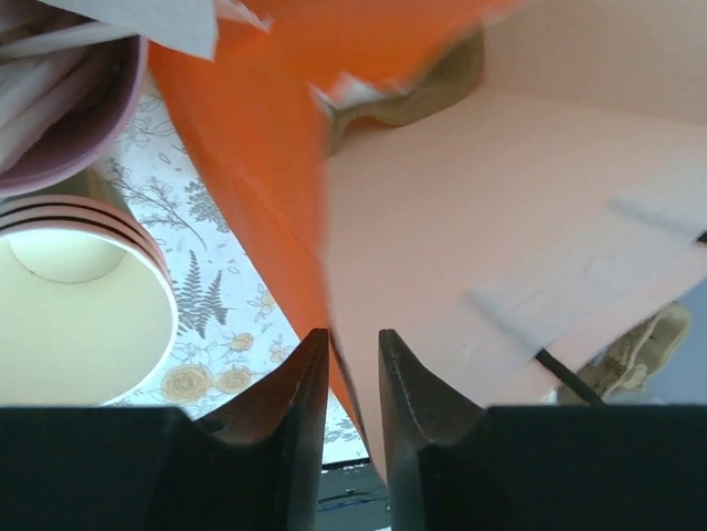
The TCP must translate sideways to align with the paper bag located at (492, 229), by 0.071 m to the right.
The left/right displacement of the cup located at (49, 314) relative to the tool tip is 0.168 m to the left.
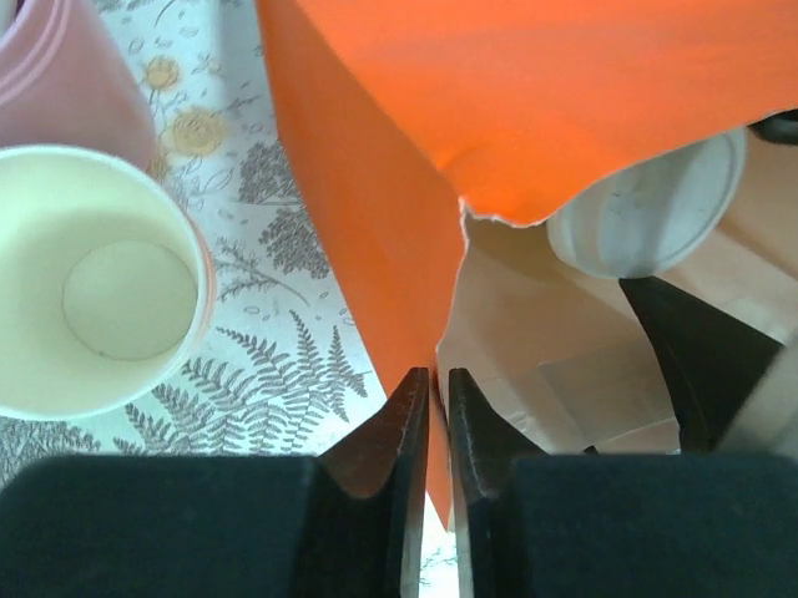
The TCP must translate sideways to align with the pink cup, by 0.140 m to the left.
